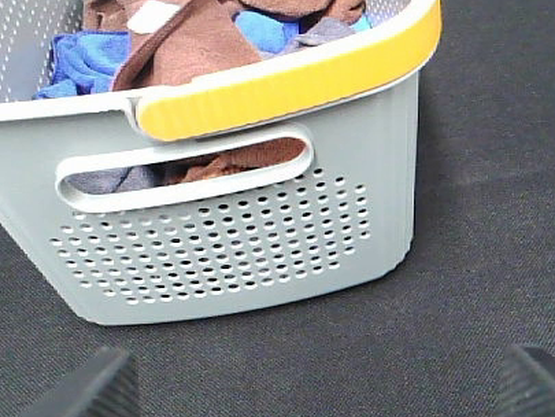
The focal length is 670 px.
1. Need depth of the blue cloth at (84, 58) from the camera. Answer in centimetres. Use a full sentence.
Seen from the camera, the blue cloth at (84, 58) lies at a depth of 50.3 cm.
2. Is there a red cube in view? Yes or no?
no
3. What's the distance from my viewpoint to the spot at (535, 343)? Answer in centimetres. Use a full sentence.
The camera depth at the spot at (535, 343) is 38.1 cm.
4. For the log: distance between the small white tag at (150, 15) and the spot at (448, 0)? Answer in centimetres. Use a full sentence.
A straight line from the small white tag at (150, 15) to the spot at (448, 0) would be 28.7 cm long.
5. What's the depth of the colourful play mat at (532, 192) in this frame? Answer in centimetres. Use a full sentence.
This photo doesn't show any colourful play mat.
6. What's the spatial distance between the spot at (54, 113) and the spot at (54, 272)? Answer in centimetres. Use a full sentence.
The spot at (54, 272) lies at a distance from the spot at (54, 113) of about 12.1 cm.
